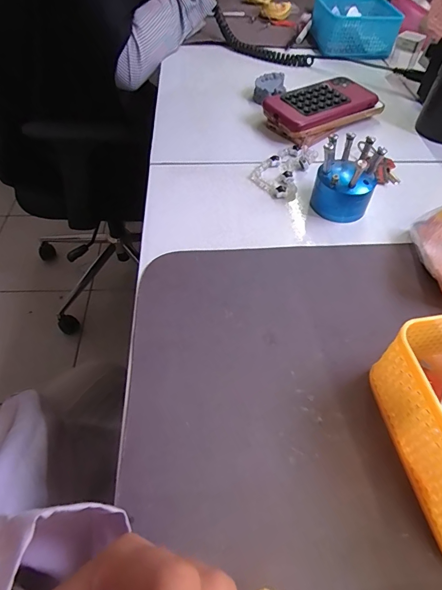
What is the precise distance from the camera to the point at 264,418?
0.818 feet

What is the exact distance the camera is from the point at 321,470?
0.754ft

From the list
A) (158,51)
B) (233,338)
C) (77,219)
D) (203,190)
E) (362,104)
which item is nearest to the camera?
(233,338)

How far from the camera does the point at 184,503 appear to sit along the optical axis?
21.4cm

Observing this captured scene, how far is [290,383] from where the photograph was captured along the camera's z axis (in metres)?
0.266

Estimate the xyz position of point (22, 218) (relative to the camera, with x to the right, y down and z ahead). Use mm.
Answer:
(-779, -301, 1452)

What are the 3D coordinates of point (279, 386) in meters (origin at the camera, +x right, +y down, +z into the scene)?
(0.042, 0.065, 0.264)

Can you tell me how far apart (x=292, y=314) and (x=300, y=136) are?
26.7 centimetres

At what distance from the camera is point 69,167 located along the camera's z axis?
0.782 m

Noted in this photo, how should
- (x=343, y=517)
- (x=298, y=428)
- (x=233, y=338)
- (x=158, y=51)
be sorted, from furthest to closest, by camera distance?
(x=158, y=51) → (x=233, y=338) → (x=298, y=428) → (x=343, y=517)

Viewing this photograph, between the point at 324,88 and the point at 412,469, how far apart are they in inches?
18.04

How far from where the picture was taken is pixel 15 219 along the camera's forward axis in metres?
1.459

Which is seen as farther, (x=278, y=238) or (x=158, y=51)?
(x=158, y=51)

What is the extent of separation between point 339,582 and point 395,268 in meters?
0.242

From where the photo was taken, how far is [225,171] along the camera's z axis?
0.422 m

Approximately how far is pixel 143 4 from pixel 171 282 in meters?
0.529

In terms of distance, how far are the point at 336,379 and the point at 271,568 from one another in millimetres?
123

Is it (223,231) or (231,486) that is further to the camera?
(223,231)

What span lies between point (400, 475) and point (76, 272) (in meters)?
1.297

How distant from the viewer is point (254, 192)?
0.405 meters

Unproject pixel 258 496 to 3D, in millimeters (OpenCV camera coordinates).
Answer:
(22, 119, 219)

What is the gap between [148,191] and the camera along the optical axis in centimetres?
39.6
